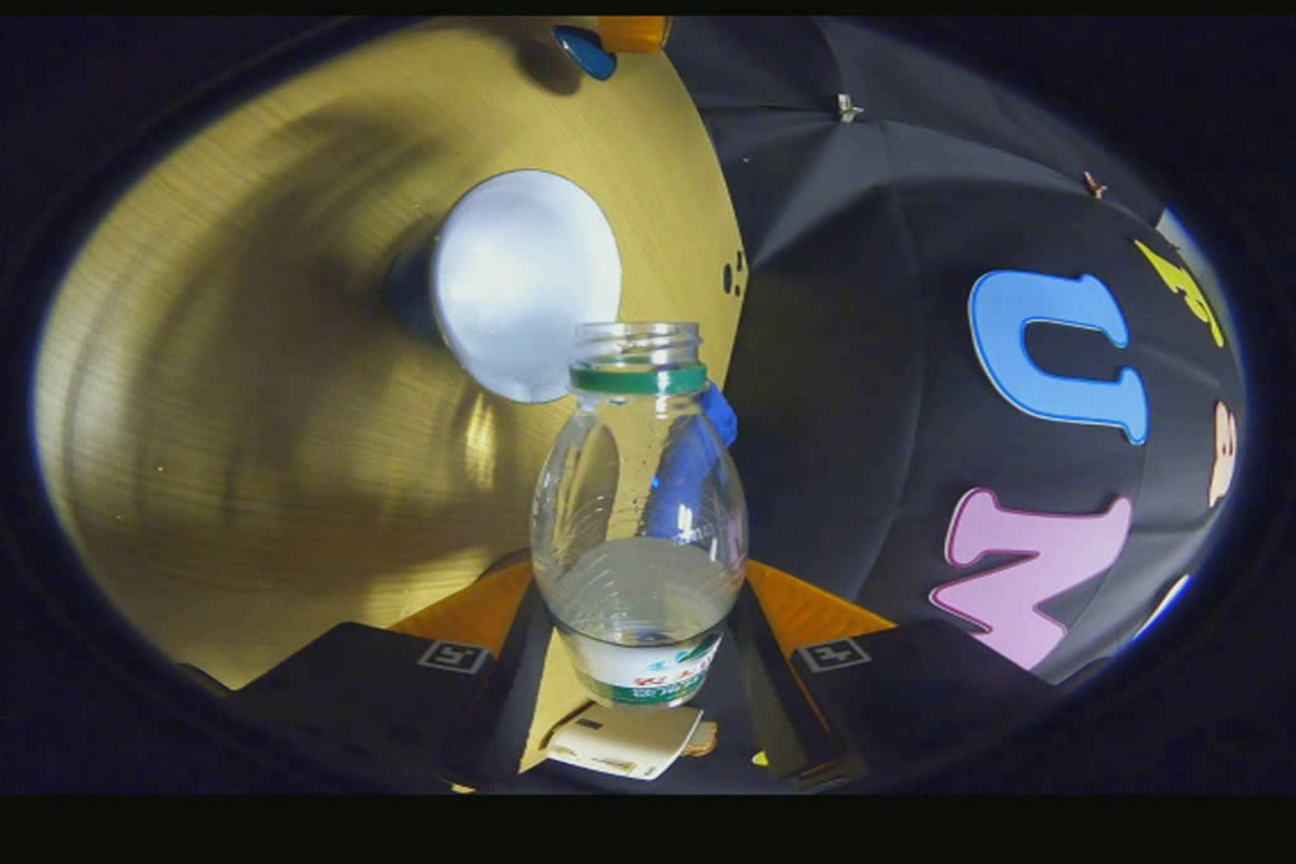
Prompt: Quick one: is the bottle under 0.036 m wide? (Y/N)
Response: N

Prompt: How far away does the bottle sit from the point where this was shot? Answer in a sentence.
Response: It's 0.098 m away.

